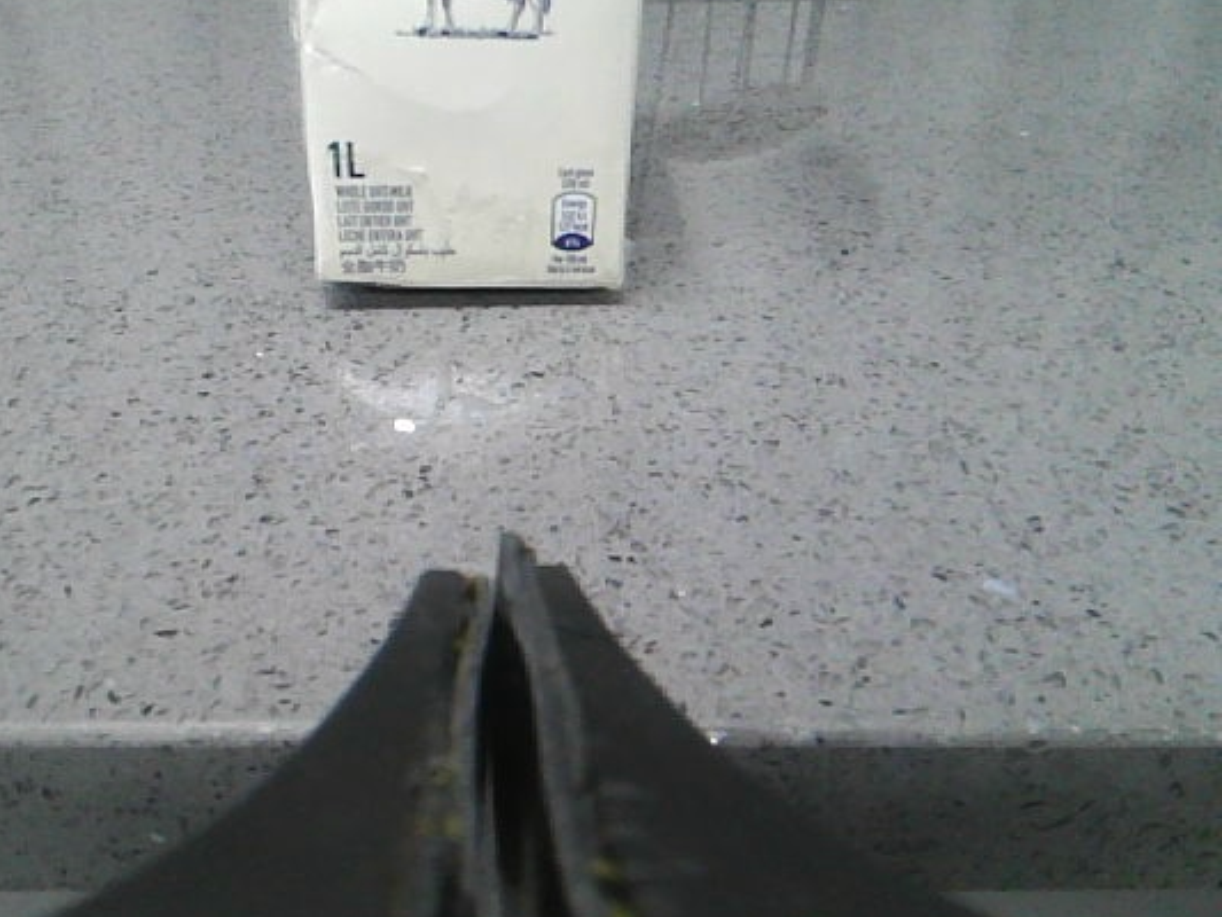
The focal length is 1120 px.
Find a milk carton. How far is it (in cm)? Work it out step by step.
Position in the image: (466, 10)
Edges: (303, 84), (633, 84)
Span in the image = 633 - 303 = 330 px
True span ≈ 7.2 cm
Distance = focal length × true span / span in the image = 1120 × 7.2 / 330 = 24.4 cm
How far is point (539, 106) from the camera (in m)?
0.249
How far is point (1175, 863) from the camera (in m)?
0.176
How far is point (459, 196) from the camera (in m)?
0.259
